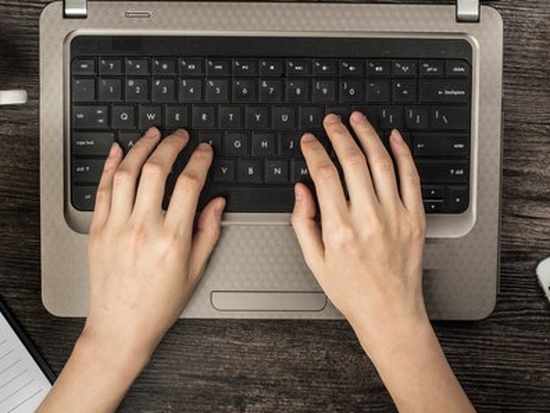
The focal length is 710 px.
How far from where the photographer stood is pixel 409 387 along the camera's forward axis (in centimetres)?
68

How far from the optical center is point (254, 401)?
2.48 feet

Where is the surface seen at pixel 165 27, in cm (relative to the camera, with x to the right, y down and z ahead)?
(-11, -18, 71)

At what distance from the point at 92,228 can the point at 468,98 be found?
0.39 metres

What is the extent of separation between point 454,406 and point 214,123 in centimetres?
36

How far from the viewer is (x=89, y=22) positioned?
0.71m

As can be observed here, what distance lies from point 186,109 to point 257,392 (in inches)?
12.0

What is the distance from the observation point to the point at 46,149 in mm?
711

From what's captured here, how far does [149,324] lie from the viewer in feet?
2.33

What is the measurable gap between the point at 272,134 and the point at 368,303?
0.19 meters

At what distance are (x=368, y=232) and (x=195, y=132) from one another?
0.20 meters

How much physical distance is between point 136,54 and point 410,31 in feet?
0.90

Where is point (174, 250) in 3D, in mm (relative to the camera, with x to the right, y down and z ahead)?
(-98, 43, 696)

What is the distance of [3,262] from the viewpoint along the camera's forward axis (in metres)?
0.76

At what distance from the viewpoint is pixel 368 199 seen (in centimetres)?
68

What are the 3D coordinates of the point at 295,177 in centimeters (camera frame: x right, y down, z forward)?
(2, -3, 70)

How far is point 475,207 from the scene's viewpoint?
706mm

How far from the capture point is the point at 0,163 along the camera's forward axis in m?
0.75
